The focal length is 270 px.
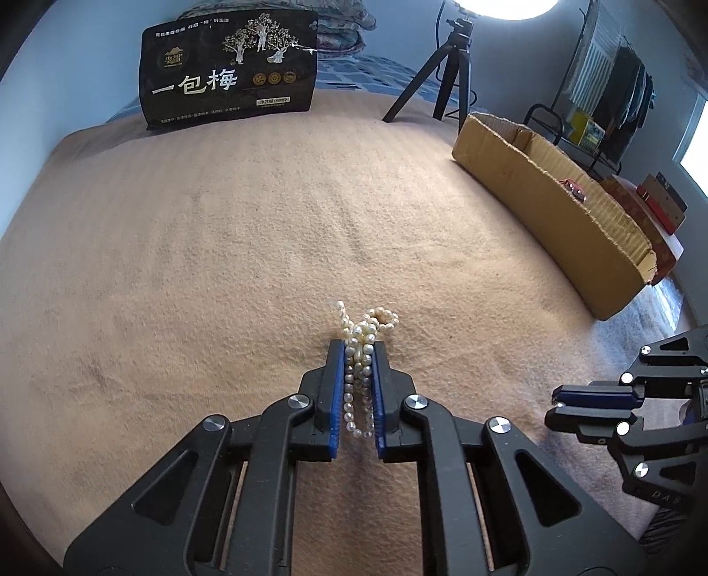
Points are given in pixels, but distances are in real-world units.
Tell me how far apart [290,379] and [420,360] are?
0.065m

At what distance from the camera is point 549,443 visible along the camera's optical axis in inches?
4.27

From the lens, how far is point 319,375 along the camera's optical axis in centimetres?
9.9

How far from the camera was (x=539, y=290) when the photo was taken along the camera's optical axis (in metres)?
0.181

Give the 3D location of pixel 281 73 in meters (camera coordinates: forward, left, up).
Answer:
(0.268, 0.095, 0.266)

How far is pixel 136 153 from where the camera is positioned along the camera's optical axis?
0.703 ft

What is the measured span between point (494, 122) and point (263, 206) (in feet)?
0.992

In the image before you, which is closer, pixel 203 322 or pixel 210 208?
pixel 203 322

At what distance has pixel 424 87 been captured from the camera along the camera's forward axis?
27.22 inches

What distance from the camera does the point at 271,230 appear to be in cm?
17.2

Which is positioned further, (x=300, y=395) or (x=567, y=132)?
(x=567, y=132)

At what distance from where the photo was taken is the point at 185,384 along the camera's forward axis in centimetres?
10.4

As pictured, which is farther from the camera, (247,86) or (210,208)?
(247,86)

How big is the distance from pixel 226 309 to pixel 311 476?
9.3 cm

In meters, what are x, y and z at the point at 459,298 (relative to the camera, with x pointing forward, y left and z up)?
(0.162, -0.065, -0.012)

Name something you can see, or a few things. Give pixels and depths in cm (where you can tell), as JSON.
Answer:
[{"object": "white pearl necklace", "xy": [361, 349]}, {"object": "tan blanket", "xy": [221, 265], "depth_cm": 14.9}]

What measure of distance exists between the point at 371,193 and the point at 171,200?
0.541 ft

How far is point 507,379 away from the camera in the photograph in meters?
0.133
